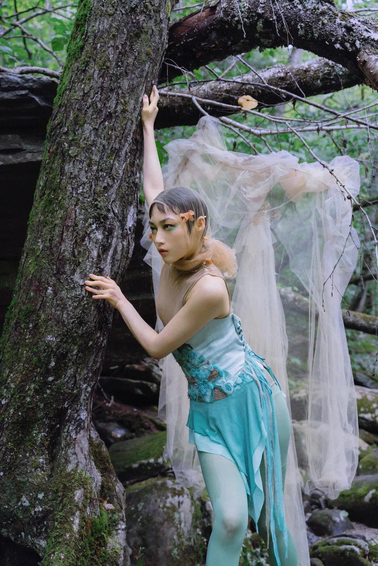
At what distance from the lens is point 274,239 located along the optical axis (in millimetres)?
2943

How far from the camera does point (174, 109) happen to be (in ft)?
11.2

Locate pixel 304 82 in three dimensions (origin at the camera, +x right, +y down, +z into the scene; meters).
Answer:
(0.87, -1.52, 3.44)

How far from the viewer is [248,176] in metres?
2.88

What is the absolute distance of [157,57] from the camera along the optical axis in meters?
2.58

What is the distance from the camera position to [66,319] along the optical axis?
7.13 ft

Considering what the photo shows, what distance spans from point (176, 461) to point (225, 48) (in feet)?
8.78

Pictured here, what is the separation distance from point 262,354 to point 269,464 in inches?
29.7

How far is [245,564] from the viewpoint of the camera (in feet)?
10.6

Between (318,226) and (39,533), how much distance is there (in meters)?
2.28

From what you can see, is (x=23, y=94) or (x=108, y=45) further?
(x=23, y=94)

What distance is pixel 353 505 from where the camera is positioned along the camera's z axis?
13.4 ft

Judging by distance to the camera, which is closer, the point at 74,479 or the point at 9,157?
the point at 74,479

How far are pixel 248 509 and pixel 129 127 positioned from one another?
6.74ft

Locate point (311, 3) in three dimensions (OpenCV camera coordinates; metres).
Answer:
(0.73, -1.68, 2.73)

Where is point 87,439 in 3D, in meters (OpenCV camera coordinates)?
(-0.53, 0.82, 2.39)

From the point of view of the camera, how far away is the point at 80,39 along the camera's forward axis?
2.43 m

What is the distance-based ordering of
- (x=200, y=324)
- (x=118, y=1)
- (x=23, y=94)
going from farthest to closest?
(x=23, y=94) > (x=118, y=1) > (x=200, y=324)

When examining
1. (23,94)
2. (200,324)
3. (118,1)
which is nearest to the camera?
(200,324)

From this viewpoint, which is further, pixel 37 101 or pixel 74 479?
pixel 37 101

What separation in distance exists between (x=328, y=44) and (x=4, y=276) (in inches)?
115

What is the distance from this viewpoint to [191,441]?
7.36ft

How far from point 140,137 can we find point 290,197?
103 cm
